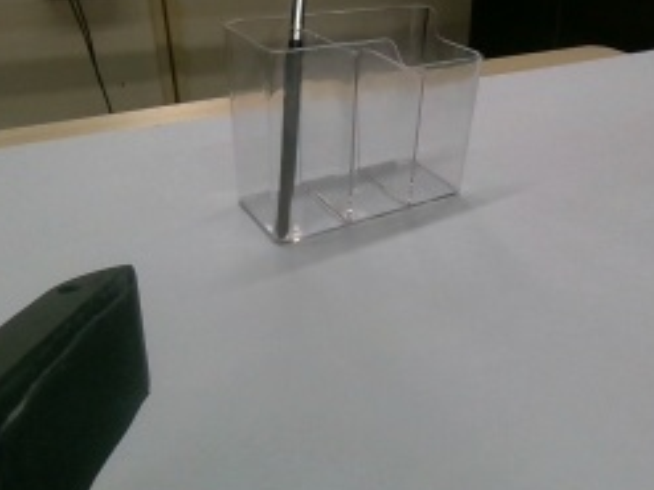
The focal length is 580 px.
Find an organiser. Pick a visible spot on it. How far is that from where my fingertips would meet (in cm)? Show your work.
Where the fingertips would meet: pixel (408, 282), depth: about 11.2 cm
Organiser: pixel (385, 80), depth: about 28.0 cm
Ahead = object depth - fingertip depth = 28.0 - 11.2 = 16.8 cm
Right of the fingertips: about 0.5 cm
Down from the fingertips: about -8.8 cm
Distance = sqrt(ahead^2 + right^2 + down^2) = sqrt(16.8^2 + 0.5^2 + (-8.8)^2) = 19.0 cm
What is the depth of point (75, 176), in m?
0.356
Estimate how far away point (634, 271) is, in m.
0.295
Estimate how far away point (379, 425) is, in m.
0.208
